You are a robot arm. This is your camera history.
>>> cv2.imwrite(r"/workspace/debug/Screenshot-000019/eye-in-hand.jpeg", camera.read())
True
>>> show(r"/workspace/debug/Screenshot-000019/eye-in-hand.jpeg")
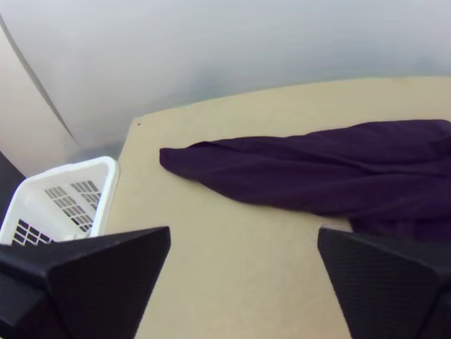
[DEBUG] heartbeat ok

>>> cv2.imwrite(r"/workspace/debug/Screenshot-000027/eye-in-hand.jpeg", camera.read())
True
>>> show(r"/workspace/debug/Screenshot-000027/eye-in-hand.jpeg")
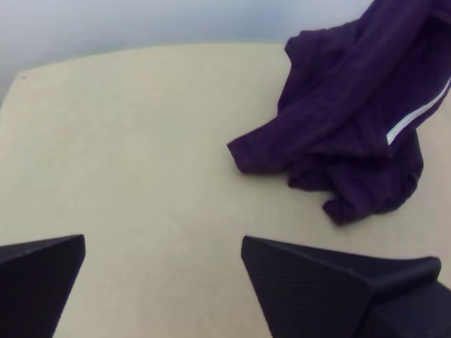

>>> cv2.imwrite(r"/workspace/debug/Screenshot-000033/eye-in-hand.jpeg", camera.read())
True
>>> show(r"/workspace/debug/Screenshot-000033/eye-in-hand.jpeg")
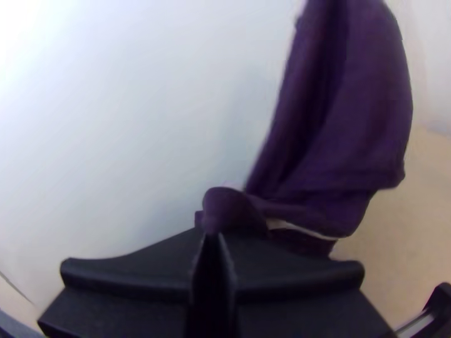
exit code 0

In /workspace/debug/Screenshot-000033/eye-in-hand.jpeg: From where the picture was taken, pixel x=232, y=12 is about 466 millimetres away.
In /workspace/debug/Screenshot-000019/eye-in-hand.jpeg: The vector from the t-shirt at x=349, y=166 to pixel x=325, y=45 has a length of 358 millimetres.
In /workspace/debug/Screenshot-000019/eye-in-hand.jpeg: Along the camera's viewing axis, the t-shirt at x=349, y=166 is 303 millimetres out.
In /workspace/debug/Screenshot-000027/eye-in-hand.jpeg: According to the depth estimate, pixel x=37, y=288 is 58 millimetres from the camera.
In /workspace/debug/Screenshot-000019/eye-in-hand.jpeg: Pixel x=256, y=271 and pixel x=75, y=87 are 698 millimetres apart.
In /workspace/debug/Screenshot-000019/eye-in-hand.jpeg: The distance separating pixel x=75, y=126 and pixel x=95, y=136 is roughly 83 millimetres.
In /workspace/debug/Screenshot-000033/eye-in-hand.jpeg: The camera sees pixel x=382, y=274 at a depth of 254 millimetres.
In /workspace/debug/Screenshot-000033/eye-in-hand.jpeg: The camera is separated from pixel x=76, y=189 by 465 millimetres.
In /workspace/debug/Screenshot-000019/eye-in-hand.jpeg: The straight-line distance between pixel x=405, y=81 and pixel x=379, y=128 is 224 millimetres.
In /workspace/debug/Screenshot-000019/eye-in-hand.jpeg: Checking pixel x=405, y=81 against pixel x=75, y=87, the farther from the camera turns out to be pixel x=75, y=87.
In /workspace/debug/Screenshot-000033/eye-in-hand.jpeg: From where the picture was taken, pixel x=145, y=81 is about 455 millimetres away.
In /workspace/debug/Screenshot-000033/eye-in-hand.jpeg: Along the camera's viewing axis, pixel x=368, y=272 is 273 millimetres out.
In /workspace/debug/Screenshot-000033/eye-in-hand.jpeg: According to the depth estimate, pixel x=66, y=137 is 420 millimetres from the camera.
